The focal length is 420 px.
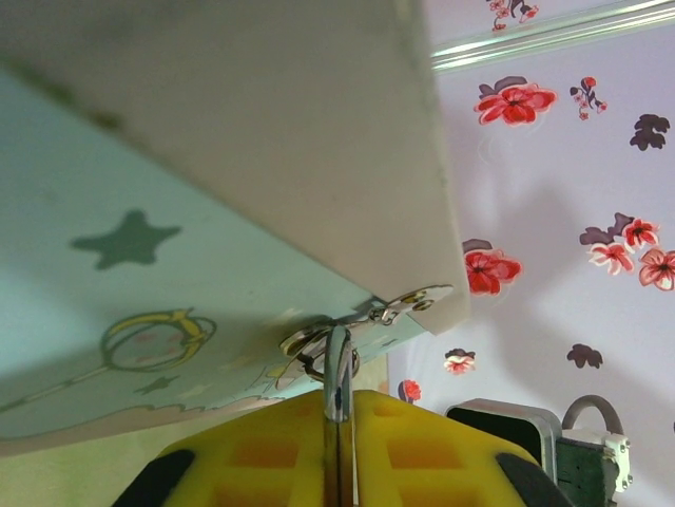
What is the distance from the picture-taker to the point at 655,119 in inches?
23.43

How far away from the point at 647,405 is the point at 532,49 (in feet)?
1.80

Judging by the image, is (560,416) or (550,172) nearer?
(560,416)

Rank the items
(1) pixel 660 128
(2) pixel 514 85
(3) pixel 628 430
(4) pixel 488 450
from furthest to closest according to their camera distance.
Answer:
(2) pixel 514 85, (1) pixel 660 128, (3) pixel 628 430, (4) pixel 488 450

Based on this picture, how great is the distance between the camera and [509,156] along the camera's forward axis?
25.53 inches

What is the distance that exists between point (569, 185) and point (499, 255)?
145 millimetres

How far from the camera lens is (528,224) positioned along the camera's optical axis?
620mm

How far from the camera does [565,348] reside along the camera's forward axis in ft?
1.88

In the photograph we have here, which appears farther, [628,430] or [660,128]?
[660,128]

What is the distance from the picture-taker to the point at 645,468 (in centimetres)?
52.0

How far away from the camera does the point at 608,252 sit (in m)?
0.58

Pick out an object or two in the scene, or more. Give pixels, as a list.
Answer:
- clasp (413,304)

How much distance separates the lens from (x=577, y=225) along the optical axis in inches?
23.62

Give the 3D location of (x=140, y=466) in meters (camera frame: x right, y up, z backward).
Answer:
(-0.072, -0.078, -0.150)

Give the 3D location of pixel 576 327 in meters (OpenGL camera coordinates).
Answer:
(0.334, -0.104, -0.575)

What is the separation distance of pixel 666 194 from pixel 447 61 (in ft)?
1.26

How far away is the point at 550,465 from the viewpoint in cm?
15.8
